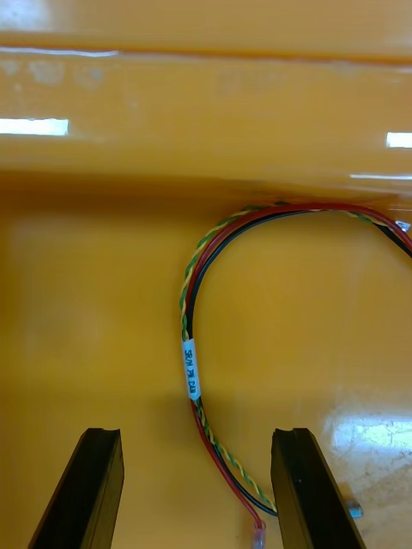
How far off is point 135,484 from whoever took this picture?
Approx. 137mm

Taking depth into account, what's the distance between point 292,258 and point 205,453?
Approx. 83mm

What depth does the camera see point 366,421 at?
Approx. 128mm

distance camera point 134,510
Approx. 140mm

What is the distance between the camera and point 348,481?
Approx. 135mm

